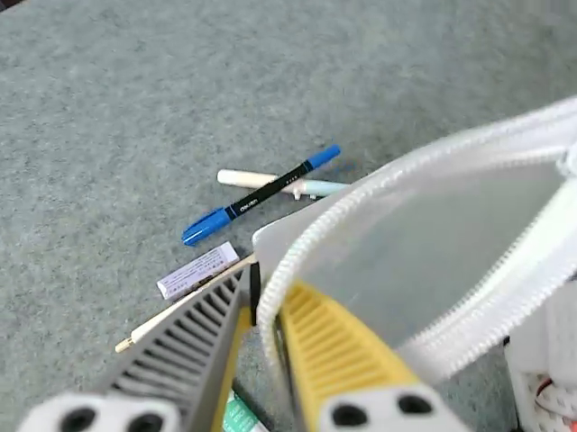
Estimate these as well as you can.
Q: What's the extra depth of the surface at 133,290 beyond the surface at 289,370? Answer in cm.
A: roughly 20.4 cm
